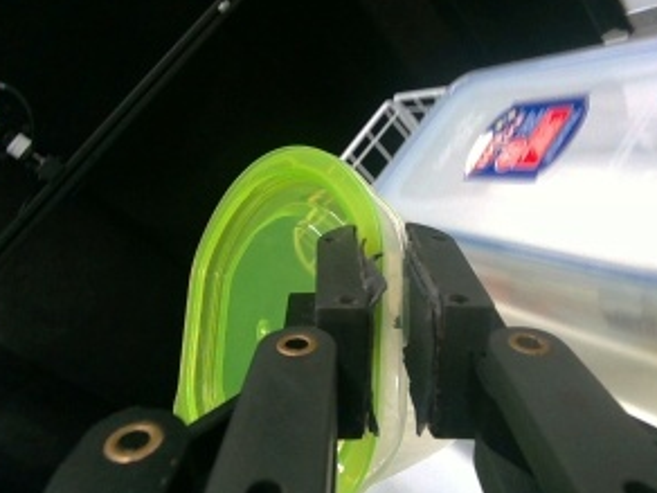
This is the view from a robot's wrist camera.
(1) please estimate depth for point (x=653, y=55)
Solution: ~20 centimeters.
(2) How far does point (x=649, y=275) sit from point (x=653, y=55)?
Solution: ~11 centimeters.
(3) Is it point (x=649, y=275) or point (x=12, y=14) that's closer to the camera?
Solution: Point (x=649, y=275).
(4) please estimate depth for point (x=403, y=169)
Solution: ~28 centimeters.
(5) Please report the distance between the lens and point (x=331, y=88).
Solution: ~132 centimeters.
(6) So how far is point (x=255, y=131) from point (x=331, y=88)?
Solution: ~25 centimeters.
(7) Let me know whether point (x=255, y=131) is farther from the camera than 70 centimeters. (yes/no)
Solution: Yes.
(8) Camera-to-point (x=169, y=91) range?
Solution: ~113 centimeters.
